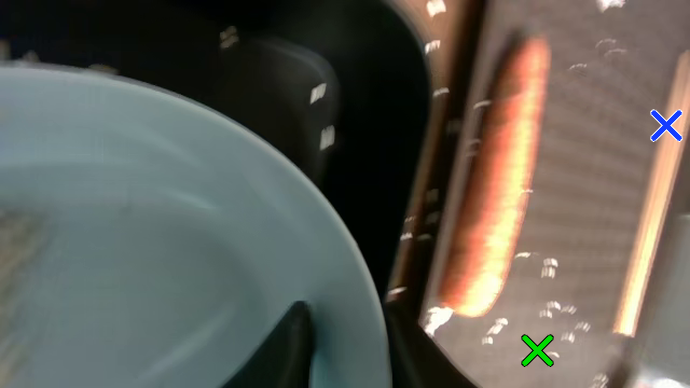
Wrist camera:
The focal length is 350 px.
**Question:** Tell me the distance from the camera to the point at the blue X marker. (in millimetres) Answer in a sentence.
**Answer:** The z-distance from the camera to the point at the blue X marker is 278 mm.

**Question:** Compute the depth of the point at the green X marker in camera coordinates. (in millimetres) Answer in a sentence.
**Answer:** The distance from the camera to the point at the green X marker is 241 mm.

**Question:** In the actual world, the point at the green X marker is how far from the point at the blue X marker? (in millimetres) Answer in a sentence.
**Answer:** The vector from the point at the green X marker to the point at the blue X marker has a length of 209 mm.

